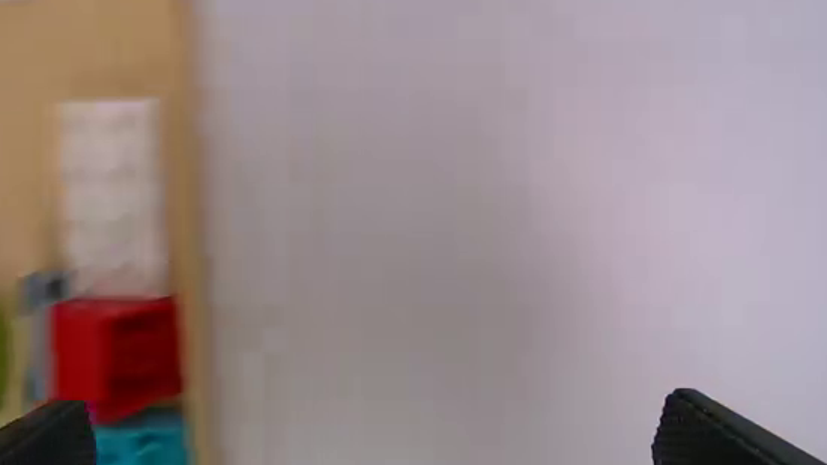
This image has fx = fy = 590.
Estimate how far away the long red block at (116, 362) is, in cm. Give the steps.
Real size ≈ 3.5 cm
Endpoints: (114, 300), (119, 418)
Size in pixels = √((119 − 114)² + (418 − 300)²) = 118 px
Depth = focal length × real size ÷ size in pixels = 590 × 3.5 ÷ 118 = 17.5 cm
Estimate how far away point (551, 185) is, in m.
0.177
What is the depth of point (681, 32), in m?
0.167
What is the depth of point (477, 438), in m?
0.188
